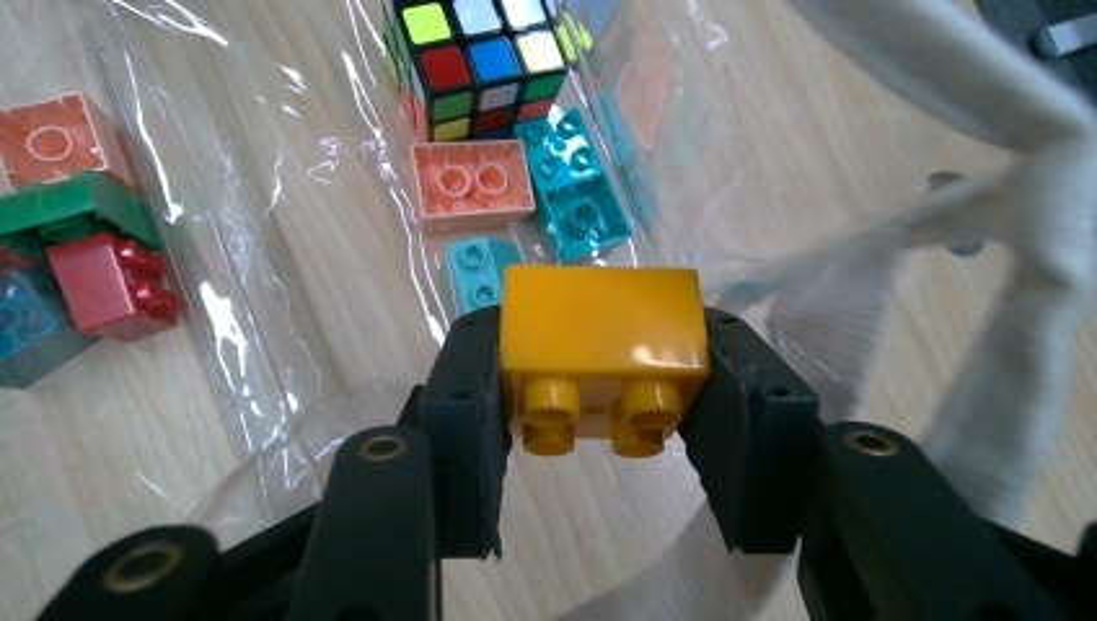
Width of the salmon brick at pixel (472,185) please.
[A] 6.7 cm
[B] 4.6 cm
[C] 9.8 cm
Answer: B
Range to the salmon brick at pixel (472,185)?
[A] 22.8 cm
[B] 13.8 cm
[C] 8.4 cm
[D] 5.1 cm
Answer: A
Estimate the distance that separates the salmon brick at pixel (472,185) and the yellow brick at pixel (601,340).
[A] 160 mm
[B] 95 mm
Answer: A
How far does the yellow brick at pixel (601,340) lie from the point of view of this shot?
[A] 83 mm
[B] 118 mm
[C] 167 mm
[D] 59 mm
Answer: A
